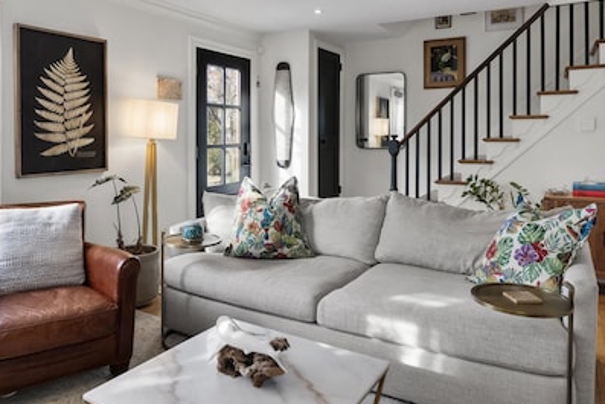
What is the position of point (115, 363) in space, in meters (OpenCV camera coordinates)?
(-0.95, 0.81, 2.58)

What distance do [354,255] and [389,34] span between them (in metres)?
3.50

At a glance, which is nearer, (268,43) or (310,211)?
(310,211)

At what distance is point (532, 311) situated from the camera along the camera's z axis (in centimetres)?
173

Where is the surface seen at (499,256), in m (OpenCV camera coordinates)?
(0.93, 0.25, 2.48)

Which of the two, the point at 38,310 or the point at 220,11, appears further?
the point at 220,11

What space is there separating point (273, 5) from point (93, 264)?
8.89 feet

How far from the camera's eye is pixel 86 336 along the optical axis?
243 cm

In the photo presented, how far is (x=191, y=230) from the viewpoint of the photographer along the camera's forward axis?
3147 millimetres

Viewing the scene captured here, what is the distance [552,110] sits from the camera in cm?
449

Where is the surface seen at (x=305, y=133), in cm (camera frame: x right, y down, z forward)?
(3, -76, 542)

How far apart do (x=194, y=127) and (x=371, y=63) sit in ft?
8.35

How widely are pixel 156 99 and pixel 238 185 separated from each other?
1.43 m

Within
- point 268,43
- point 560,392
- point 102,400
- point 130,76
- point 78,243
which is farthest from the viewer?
point 268,43

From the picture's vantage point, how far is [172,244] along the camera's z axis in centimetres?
311

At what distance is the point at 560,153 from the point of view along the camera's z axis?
4.51 meters

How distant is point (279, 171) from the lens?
5.60 metres

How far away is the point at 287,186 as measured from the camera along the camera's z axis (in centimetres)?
323

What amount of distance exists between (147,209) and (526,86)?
3927mm

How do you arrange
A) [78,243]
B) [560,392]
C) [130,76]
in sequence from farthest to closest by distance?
[130,76]
[78,243]
[560,392]

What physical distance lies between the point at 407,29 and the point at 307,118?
5.45 feet

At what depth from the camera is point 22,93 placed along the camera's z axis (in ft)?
10.4
